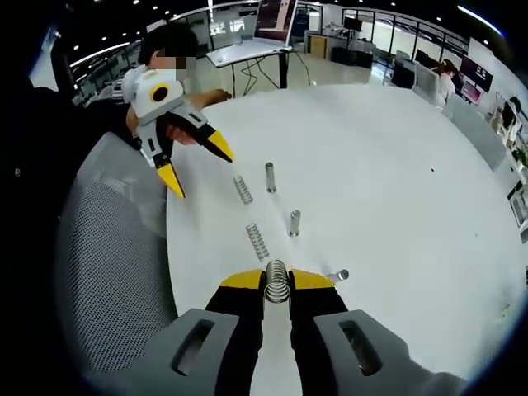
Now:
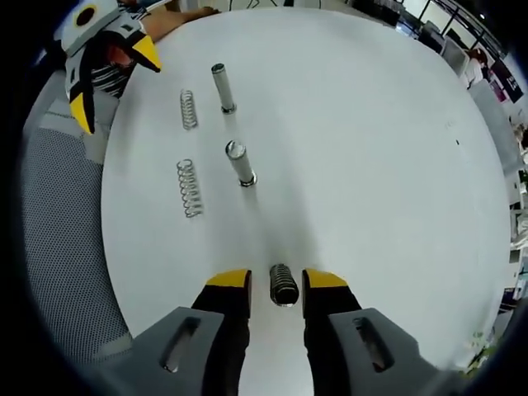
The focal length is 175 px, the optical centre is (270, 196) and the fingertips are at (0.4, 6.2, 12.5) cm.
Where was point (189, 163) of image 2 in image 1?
[254, 226]
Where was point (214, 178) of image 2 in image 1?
[272, 235]
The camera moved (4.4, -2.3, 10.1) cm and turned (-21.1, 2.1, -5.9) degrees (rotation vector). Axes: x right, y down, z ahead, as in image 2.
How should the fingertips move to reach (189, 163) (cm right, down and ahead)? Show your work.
In image 1: (254, 226)
Lens distortion: too large to triangulate
Estimated depth ≈ 15.5 cm
Right of the camera ≈ -7.8 cm
Down from the camera ≈ -3.1 cm
From the fingertips = (right, down, depth) − fingertips = (-7.8, -3.1, 15.5) − (0.4, 6.2, 12.5) = (-8.2, -9.3, 3.0) cm
If I closed now, would that point be between the fingertips? no
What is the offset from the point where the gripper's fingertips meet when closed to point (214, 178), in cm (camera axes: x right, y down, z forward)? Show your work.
In image 1: (272, 235)
Lens distortion: small
Corrected for the turn = (272, 235) rotated by (21.1, -2.1, 5.9) degrees = (265, 170)
Parallax in x = 265 − 214 = 51 px
Pixels from centre = 265 − 270 = -5 px
Depth = (focal length × move right − pixels from centre × move ahead) / parallax = (175 × 4.4 − (-5) × 10.1) / 51 = (770 − (-50.5)) / 51 = 820.5 / 51 = 16.1 cm
Right of the camera ≈ -5.4 cm
Down from the camera ≈ -1.7 cm
From the fingertips = (right, down, depth) − fingertips = (-5.4, -1.7, 16.1) − (0.4, 6.2, 12.5) = (-5.8, -7.9, 3.6) cm
If I closed now, would that point be between the fingertips? no
